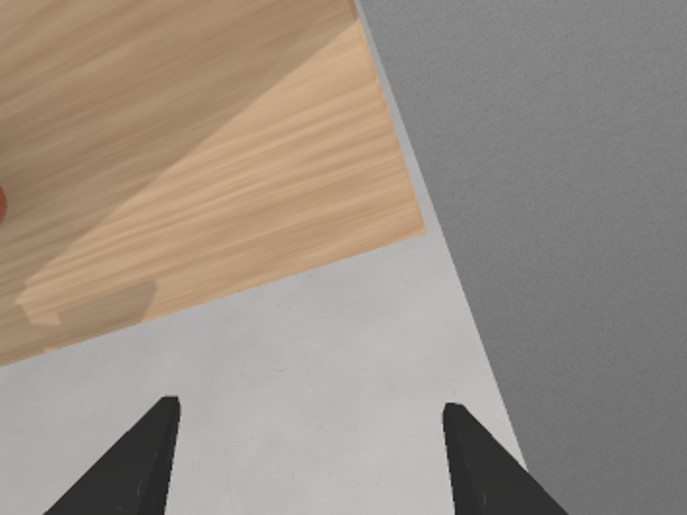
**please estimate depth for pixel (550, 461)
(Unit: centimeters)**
214.6 centimeters

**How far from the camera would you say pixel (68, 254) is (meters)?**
0.234 meters

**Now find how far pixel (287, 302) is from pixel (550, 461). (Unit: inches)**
83.9 inches

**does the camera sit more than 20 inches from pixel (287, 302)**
no

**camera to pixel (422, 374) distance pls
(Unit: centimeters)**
29.3 centimeters

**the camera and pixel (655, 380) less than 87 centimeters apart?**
no

